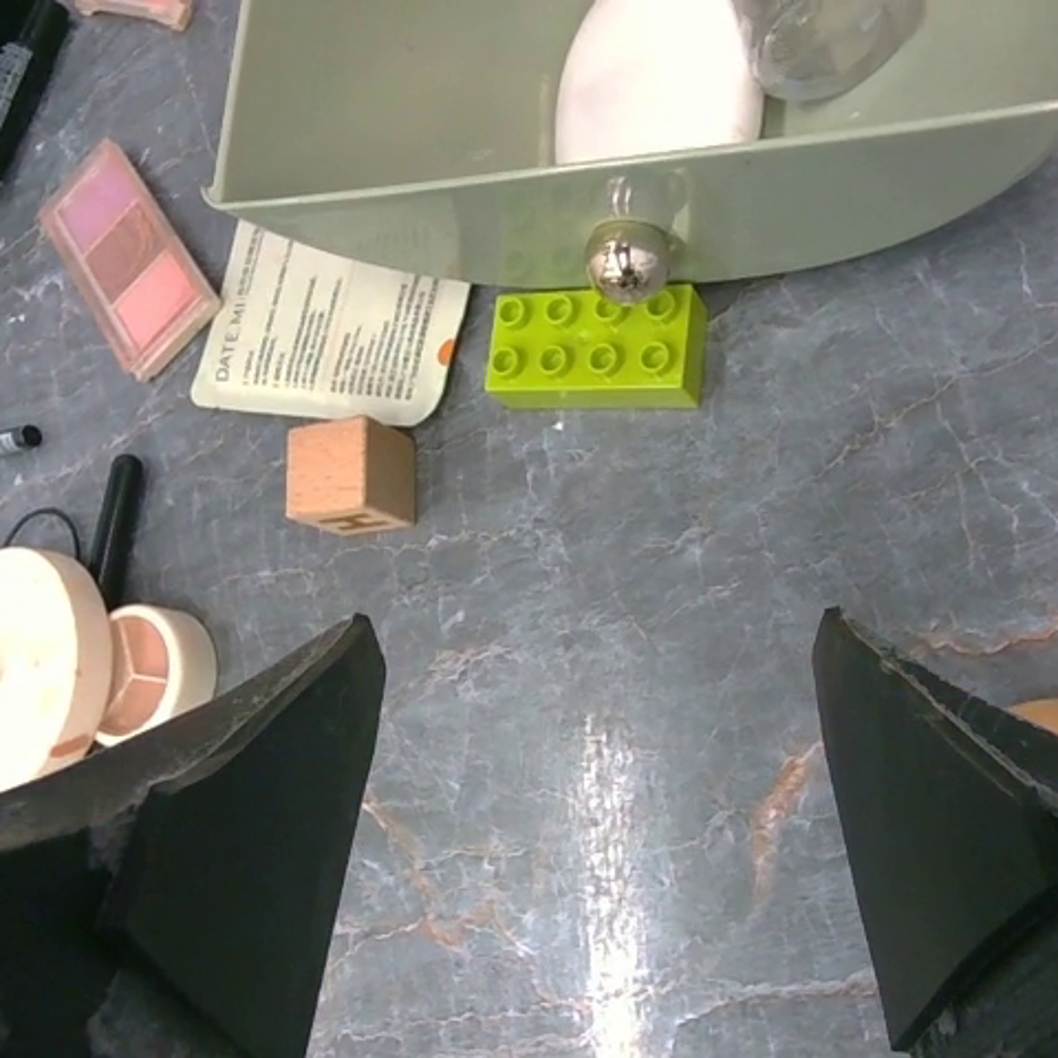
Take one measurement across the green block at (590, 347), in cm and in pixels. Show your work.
Real size ≈ 6.5 cm
Edges: (490, 347), (706, 347)
Apparent size = 706 - 490 = 216 px
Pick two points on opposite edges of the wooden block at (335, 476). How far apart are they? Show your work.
Real size ≈ 4.0 cm
Edges: (285, 476), (415, 476)
Apparent size = 415 - 285 = 130 px
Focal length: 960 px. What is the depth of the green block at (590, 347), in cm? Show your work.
Depth = focal length · real size / apparent size = 960 · 6.5 / 216 = 28.9 cm
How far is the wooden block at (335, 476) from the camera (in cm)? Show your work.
Depth = focal length · real size / apparent size = 960 · 4.0 / 130 = 29.5 cm
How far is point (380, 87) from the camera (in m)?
0.288
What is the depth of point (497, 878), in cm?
28.1
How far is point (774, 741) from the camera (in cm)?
26.0
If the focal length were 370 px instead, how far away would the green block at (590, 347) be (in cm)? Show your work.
Depth = focal length · real size / apparent size = 370 · 6.5 / 216 = 11.1 cm
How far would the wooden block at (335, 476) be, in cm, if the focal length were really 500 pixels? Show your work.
Depth = focal length · real size / apparent size = 500 · 4.0 / 130 = 15.4 cm
